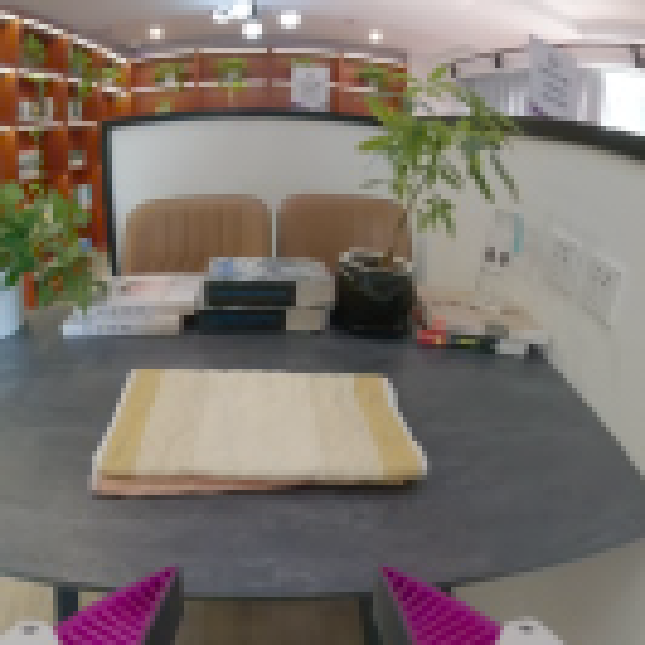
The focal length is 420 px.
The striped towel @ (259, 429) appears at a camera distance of 430 mm.
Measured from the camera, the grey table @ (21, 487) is 327 mm away.
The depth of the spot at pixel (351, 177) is 1661 mm.
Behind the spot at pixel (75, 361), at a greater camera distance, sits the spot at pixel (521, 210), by 234 mm.
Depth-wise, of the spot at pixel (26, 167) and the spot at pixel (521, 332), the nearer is the spot at pixel (521, 332).
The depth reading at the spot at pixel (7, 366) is 533 mm.
